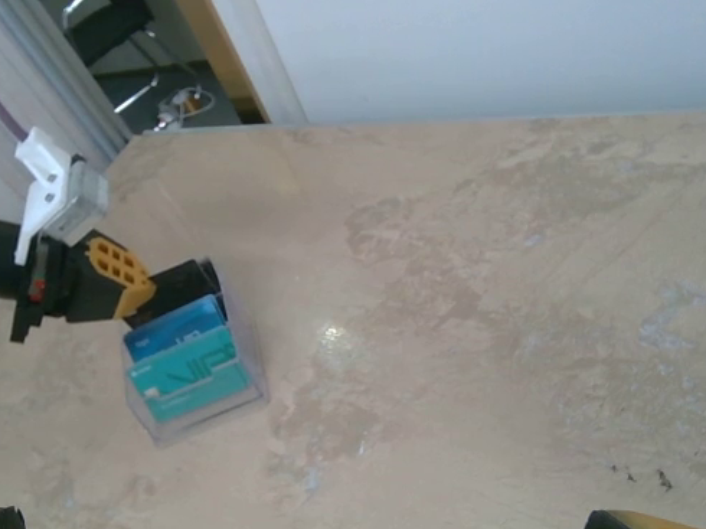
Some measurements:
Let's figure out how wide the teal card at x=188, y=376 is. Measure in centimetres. 5.6 cm
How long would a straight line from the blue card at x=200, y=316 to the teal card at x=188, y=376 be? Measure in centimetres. 5.1 cm
